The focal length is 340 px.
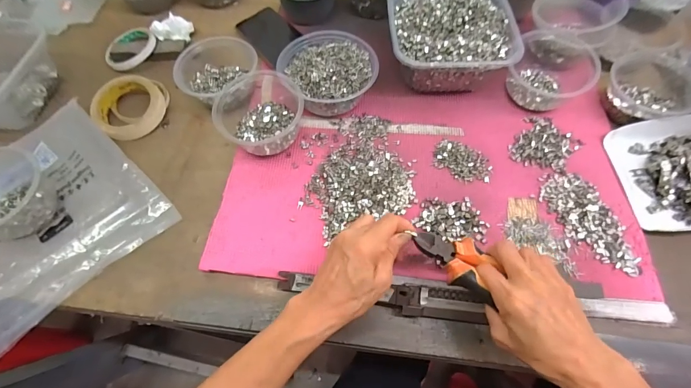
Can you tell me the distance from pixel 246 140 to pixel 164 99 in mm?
164

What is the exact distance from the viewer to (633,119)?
1.552 feet

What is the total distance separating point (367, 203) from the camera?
425 mm

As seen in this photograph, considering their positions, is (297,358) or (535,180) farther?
(535,180)

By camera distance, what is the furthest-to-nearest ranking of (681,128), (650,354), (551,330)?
(681,128) > (650,354) > (551,330)

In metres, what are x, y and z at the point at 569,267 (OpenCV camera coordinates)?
(0.260, 0.085, 0.391)

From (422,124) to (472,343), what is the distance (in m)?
0.29

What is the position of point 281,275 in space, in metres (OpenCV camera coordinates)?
(-0.074, 0.094, 0.390)

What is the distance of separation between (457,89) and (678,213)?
0.31m

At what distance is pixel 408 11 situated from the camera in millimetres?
495

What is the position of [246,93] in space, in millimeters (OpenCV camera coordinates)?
(-149, -151, 509)

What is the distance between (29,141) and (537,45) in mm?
765

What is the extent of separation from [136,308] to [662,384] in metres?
0.57

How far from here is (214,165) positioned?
46.9cm

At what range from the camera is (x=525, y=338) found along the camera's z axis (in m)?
0.29

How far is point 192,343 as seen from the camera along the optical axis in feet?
3.09

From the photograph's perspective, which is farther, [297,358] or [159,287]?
[159,287]

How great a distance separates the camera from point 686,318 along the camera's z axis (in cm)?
38.2

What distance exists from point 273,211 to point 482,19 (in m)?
0.40

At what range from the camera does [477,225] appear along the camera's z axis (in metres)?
0.41

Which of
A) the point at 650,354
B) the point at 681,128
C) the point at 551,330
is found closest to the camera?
the point at 551,330

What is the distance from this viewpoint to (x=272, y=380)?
289mm
